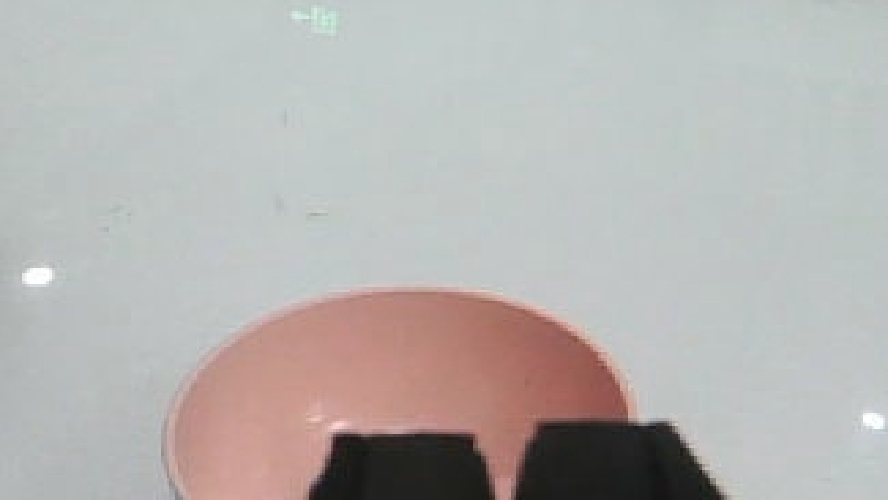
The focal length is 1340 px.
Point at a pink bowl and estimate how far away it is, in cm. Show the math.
Position in the image: (375, 359)
Opposite edges: (175, 486), (590, 347)
Size in the image = √((590 - 175)² + (486 - 347)²) = 438 px
Actual size ≈ 13.4 cm
Distance from the camera = focal length × actual size / size in the image = 1340 × 13.4 / 438 = 41.0 cm
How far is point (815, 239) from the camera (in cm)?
60.0
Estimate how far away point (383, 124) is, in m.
0.702
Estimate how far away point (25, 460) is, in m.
0.456
